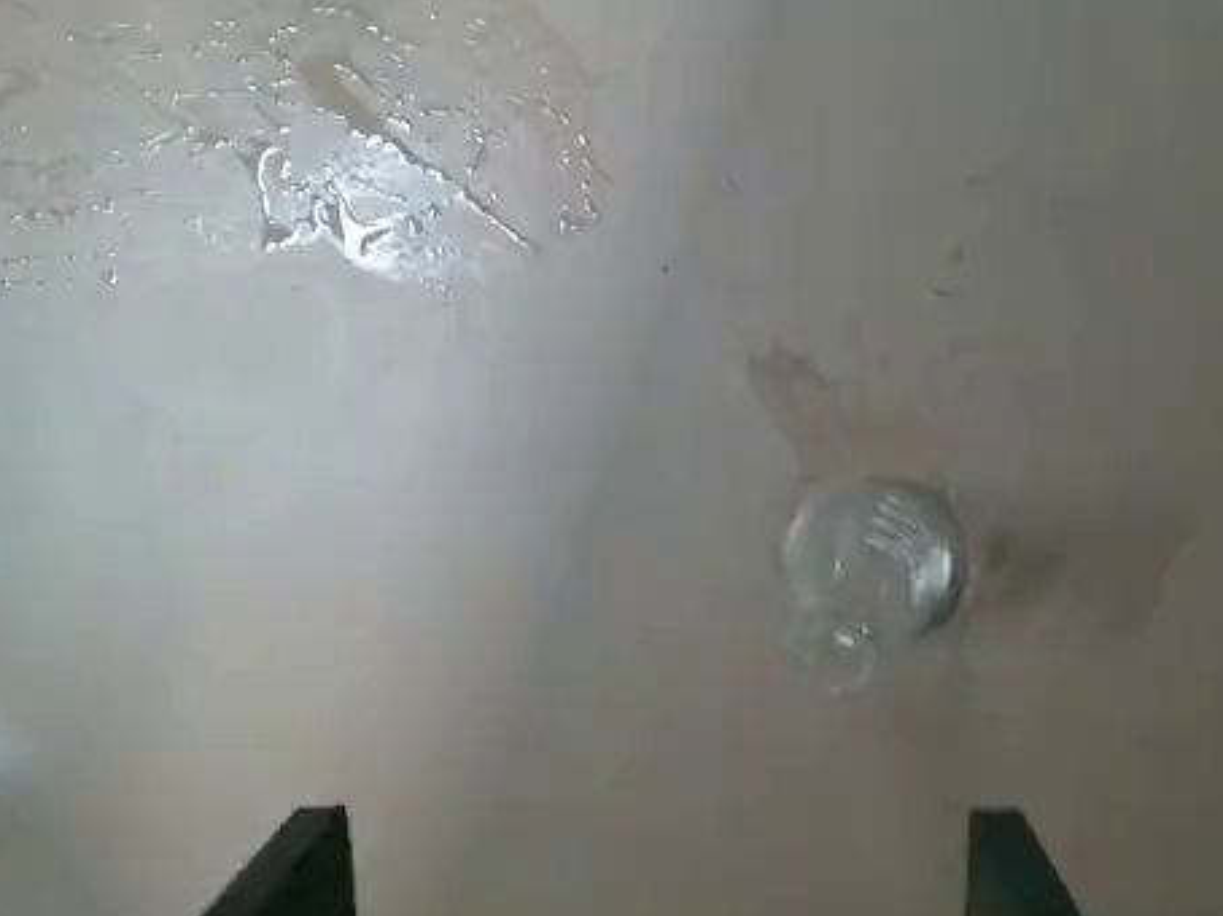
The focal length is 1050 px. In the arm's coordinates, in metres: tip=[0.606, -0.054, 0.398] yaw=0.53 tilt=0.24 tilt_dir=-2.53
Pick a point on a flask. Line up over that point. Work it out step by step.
Flask: pixel (874, 559)
Going straight down, the gripper lands at: (893, 457)
Gap right in the image ≈ -0.009 m
Gap up in the image ≈ -0.055 m
Image right, in the arm's axes = (cos(yaw), sin(yaw)) = (cos(0.53), sin(0.53)) = (0.863, 0.506)
Image up, in the arm's axes = (-sin(yaw), cos(yaw)) = (-0.506, 0.863)
Move = gap right × image right + gap up × image up = -0.009 × (0.863, 0.506) + (-0.055) × (-0.506, 0.863) = (0.020, -0.052) m
Goal = tip + move = (0.606, -0.054) + (0.020, -0.052) = (0.626, -0.106) m
Distance to move = √(0.020² + (-0.052)²) = 0.056 m
Lined up to begin with (within 0.02 m)? 0.056 ≥ 0.02, so no
